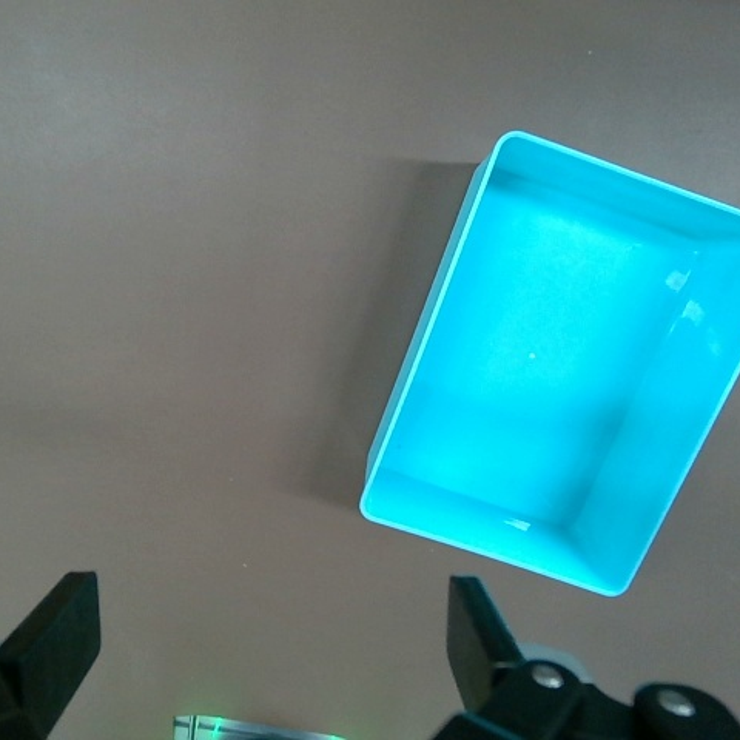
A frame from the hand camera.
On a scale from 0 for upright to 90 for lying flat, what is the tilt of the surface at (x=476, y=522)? 1°
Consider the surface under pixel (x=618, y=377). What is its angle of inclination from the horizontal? 0°
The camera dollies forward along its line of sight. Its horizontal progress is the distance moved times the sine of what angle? 13°
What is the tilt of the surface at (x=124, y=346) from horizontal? 0°
